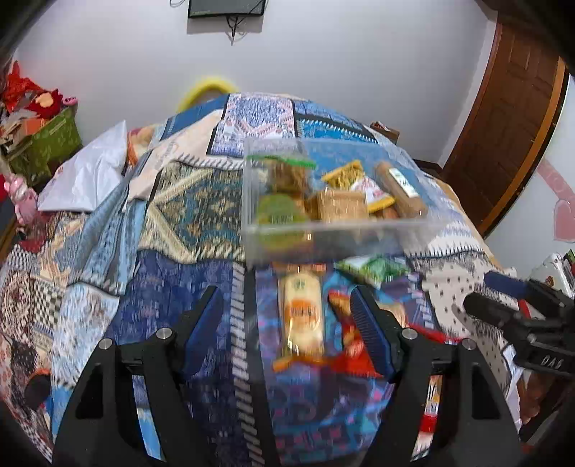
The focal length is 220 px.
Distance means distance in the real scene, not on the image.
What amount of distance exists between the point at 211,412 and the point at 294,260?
0.176m

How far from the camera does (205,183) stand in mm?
327

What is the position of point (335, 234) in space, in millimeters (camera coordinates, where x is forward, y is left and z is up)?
(208, -45, -2)

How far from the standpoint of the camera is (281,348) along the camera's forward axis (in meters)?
0.174

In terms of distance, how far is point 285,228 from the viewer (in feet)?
0.627

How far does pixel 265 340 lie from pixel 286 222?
0.107 meters

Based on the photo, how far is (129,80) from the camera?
79.9 cm

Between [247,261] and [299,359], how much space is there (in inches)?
4.51

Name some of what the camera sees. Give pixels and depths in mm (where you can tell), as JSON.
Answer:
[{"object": "long yellow-orange biscuit pack", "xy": [300, 316], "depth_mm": 176}, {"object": "patterned quilt", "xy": [179, 200], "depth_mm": 302}, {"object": "clear plastic bin", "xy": [334, 230]}]

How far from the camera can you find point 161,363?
0.054 meters

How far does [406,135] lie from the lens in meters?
1.536

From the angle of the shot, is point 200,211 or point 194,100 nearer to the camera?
point 200,211

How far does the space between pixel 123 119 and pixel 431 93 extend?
221.9 centimetres

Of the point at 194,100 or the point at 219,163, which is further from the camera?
the point at 194,100

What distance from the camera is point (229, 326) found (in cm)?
18.4

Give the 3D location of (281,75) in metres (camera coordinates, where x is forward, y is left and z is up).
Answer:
(1.057, 0.037, 0.917)

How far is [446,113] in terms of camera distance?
1364 millimetres

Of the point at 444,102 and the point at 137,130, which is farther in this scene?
the point at 444,102
